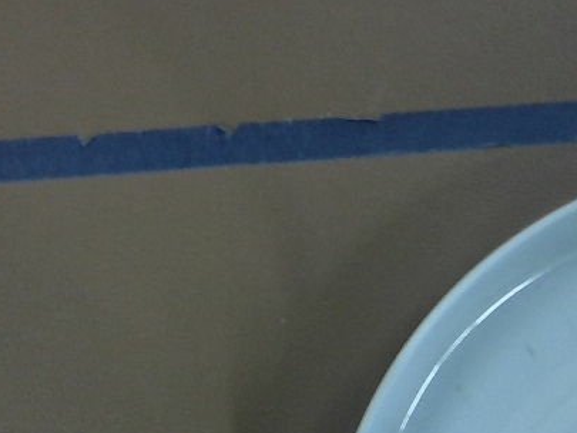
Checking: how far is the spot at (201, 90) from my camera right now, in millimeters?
153 mm
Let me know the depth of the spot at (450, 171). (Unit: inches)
6 in
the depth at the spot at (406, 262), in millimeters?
154 mm
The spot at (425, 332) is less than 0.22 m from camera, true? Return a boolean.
true
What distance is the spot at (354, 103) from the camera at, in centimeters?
15 cm
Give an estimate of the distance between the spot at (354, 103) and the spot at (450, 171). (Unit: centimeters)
3 cm
